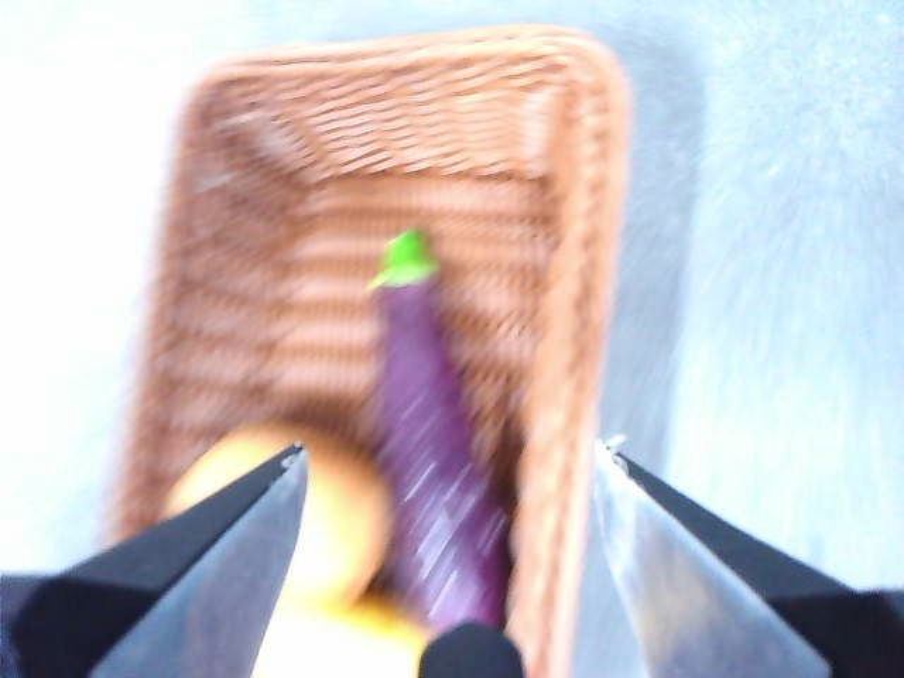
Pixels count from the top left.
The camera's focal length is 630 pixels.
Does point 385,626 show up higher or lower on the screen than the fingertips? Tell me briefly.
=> In the camera image, point 385,626 appears lower than the fingertips.
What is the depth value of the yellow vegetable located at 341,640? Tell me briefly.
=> Its depth is about 5.3 cm.
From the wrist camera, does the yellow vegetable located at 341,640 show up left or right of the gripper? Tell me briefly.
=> left
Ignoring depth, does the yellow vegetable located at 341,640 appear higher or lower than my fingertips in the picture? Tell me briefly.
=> In the picture, the yellow vegetable located at 341,640 appears lower than the fingertips.
